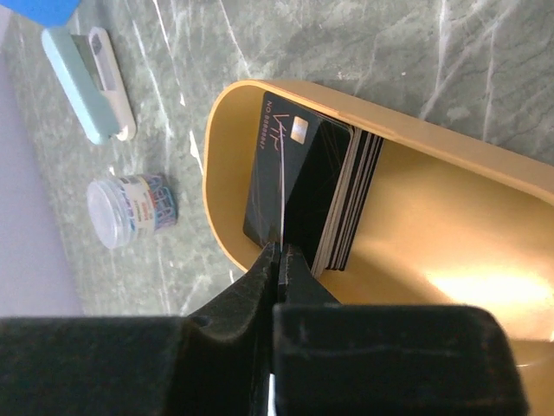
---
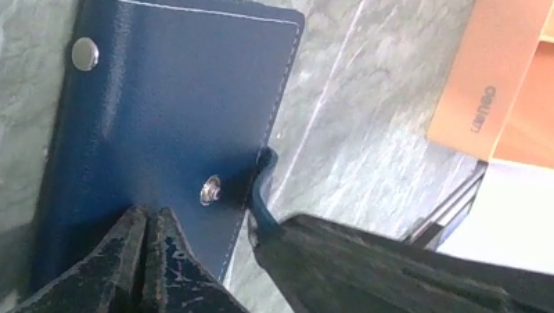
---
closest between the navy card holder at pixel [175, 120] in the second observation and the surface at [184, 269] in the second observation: the surface at [184, 269] in the second observation
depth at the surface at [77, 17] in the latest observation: 4.6 in
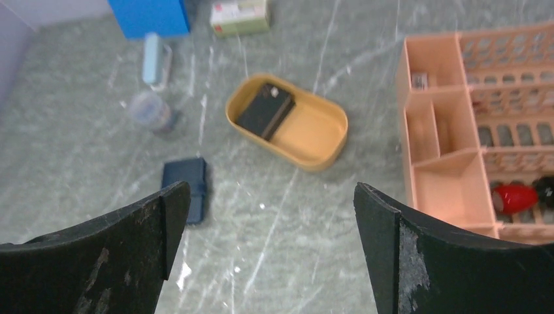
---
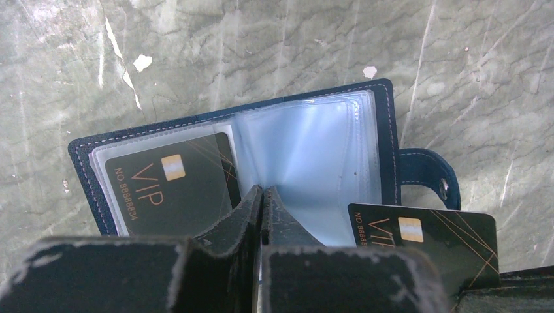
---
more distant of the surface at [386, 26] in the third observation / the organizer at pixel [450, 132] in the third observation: the surface at [386, 26] in the third observation
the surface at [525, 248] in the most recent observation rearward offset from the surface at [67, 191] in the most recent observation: 1.9 in
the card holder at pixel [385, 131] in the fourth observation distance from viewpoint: 5.9 in
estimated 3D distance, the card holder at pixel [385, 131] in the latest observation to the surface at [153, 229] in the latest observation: 5.0 in
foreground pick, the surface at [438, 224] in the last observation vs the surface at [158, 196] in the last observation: the surface at [438, 224] in the last observation
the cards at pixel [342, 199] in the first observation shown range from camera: 6.8 in
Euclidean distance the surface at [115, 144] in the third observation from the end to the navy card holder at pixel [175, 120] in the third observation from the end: 0.8 in
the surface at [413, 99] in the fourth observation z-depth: 6.0 in
